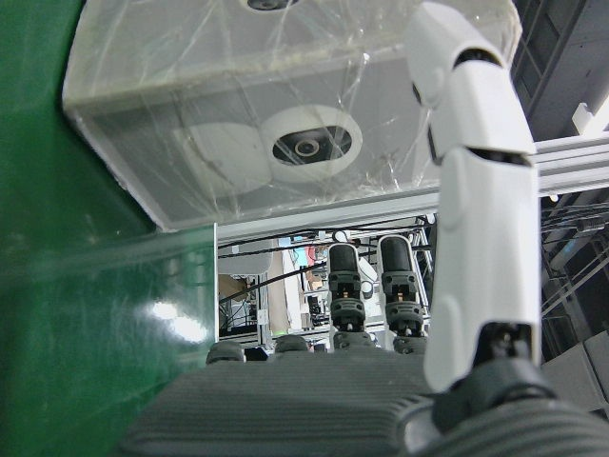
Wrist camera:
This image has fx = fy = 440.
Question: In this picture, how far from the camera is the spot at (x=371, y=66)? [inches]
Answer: 5.6 in

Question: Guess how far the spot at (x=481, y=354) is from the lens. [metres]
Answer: 0.079 m

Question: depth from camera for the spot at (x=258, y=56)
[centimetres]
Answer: 14.4 cm

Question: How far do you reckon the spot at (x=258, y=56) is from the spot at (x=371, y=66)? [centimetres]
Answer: 3.7 cm

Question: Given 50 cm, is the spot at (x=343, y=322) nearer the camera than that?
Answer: Yes

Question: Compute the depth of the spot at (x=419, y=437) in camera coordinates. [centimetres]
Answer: 8.1 cm

